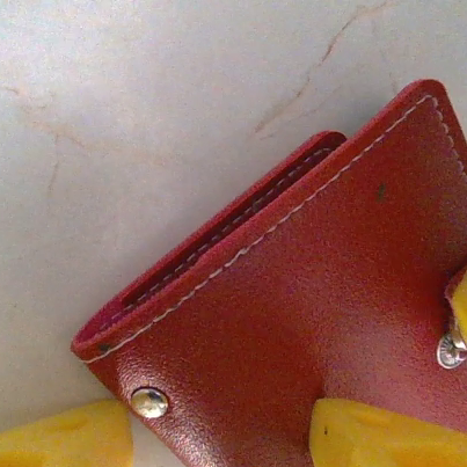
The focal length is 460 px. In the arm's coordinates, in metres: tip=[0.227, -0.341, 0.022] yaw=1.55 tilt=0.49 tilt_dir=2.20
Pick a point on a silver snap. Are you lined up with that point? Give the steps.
Silver snap: pixel (148, 401)
Spot straight below the gripper: (220, 419)
Error right in the image ≈ -0.016 m
Error up in the image ≈ 0.011 m
Image right, in the arm's axes = (cos(yaw), sin(yaw)) = (cos(1.55), sin(1.55)) = (0.021, 1.000)
Image up, in the arm's axes = (-sin(yaw), cos(yaw)) = (-1.000, 0.021)
Move = error right × image right + error up × image up = -0.016 × (0.021, 1.000) + 0.011 × (-1.000, 0.021) = (-0.011, -0.016) m
Target = tip + move = (0.227, -0.341) + (-0.011, -0.016) = (0.216, -0.357) m
Distance to move = √((-0.011)² + (-0.016)²) = 0.019 m
Lined up (within 0.02 m)? 0.019 < 0.02, so yes
